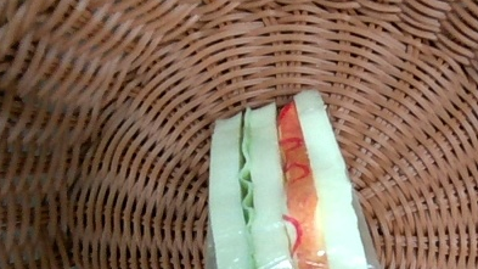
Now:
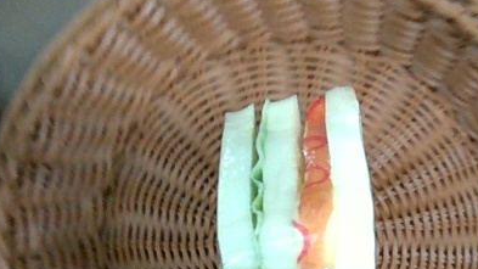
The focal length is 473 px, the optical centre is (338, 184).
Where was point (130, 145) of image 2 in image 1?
[125, 94]
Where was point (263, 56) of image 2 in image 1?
[303, 21]
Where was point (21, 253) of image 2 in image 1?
out of view
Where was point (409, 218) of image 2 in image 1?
[433, 238]
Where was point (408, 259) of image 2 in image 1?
out of view
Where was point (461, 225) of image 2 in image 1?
out of view
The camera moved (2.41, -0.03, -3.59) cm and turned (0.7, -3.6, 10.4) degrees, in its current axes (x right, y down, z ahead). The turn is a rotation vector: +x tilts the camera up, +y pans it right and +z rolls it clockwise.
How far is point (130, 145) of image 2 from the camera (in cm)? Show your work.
Match in image 1: (125, 94)
Lens distortion: small
Corrected for the turn = (125, 94) rotated by (-0.7, 3.6, -10.4) degrees = (148, 138)
Parallax in x = 148 - 130 = 18 px
Pixels from centre = 148 - 338 = -190 px
Depth = (focal length * move right - pixels from centre * move ahead) / parallax = (473 * 2.41 - (-190) * (-3.59)) / 18 = (1139.93 - 682.1) / 18 = 457.83 / 18 = 25.4 cm
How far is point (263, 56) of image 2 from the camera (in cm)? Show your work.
Match in image 1: (303, 21)
Lens distortion: small
Corrected for the turn = (303, 21) rotated by (-0.7, 3.6, -10.4) degrees = (305, 34)
Parallax in x = 305 - 263 = 42 px
Pixels from centre = 305 - 338 = -33 px
Depth = (focal length * move right - pixels from centre * move ahead) / parallax = (473 * 2.41 - (-33) * (-3.59)) / 42 = (1139.93 - 118.47) / 42 = 1021.46 / 42 = 24.3 cm
